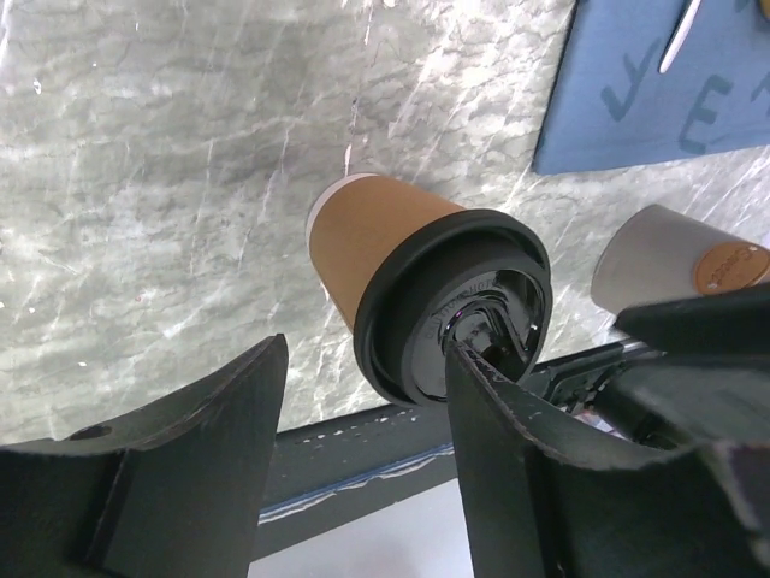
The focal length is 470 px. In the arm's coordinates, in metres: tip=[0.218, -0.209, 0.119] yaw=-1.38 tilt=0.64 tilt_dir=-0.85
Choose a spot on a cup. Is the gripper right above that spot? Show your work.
Cup: at (397, 247)
Going straight down, the gripper lands at: (251, 222)
Gap right in the picture ≈ 0.028 m
Gap up in the picture ≈ 0.017 m (as if seen from straight overhead; perspective puts the point's pixel below the landing spot)
Picture right, in the arm's axes = (cos(yaw), sin(yaw)) = (cos(-1.38), sin(-1.38)) = (0.190, -0.982)
Picture up, in the arm's axes = (-sin(yaw), cos(yaw)) = (0.982, 0.190)
Move = gap right × picture right + gap up × picture up = 0.028 × (0.190, -0.982) + 0.017 × (0.982, 0.190) = (0.022, -0.024) m
New position = tip + move = (0.218, -0.209) + (0.022, -0.024) = (0.240, -0.233) m
Distance to move = √(0.022² + (-0.024)²) = 0.033 m
Lined up (within 0.02 m)? 0.033 ≥ 0.02, so no
